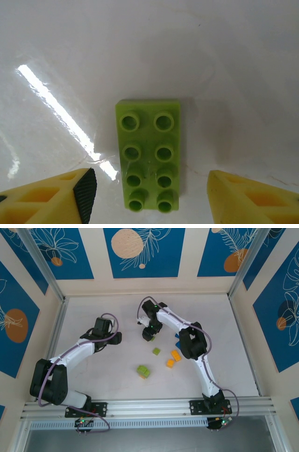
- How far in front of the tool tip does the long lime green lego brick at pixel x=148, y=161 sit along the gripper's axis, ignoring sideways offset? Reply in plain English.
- Estimated 0.5 cm.
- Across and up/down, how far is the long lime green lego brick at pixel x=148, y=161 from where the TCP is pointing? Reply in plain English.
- Translate 0.1 cm to the left and 0.6 cm up.
